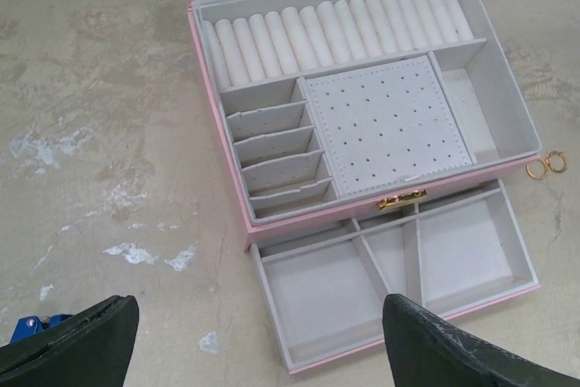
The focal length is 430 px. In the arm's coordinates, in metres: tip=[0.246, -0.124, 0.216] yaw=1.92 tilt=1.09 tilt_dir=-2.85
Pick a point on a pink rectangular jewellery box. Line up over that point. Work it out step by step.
Pink rectangular jewellery box: at (373, 139)
Spot straight below the gripper: (241, 326)
Error right in the picture ≈ 0.089 m
Error up in the picture ≈ 0.129 m
Picture right, in the arm's axes = (cos(yaw), sin(yaw)) = (cos(1.92), sin(1.92)) = (-0.342, 0.940)
Picture up, in the arm's axes = (-sin(yaw), cos(yaw)) = (-0.940, -0.342)
Move = error right × picture right + error up × picture up = 0.089 × (-0.342, 0.940) + 0.129 × (-0.940, -0.342) = (-0.152, 0.040) m
Target = tip + move = (0.246, -0.124) + (-0.152, 0.040) = (0.094, -0.084) m
Distance to move = √((-0.152)² + 0.040²) = 0.157 m
Lined up to begin with (within 0.02 m)? 0.157 ≥ 0.02, so no
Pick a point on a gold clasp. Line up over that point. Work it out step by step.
Gold clasp: at (403, 200)
Spot straight below the gripper: (241, 326)
Error right in the picture ≈ 0.112 m
Error up in the picture ≈ 0.087 m
Picture right, in the arm's axes = (cos(yaw), sin(yaw)) = (cos(1.92), sin(1.92)) = (-0.342, 0.940)
Picture up, in the arm's axes = (-sin(yaw), cos(yaw)) = (-0.940, -0.342)
Move = error right × picture right + error up × picture up = 0.112 × (-0.342, 0.940) + 0.087 × (-0.940, -0.342) = (-0.120, 0.076) m
Target = tip + move = (0.246, -0.124) + (-0.120, 0.076) = (0.126, -0.048) m
Distance to move = √((-0.120)² + 0.076²) = 0.142 m
Lined up to begin with (within 0.02 m)? 0.142 ≥ 0.02, so no
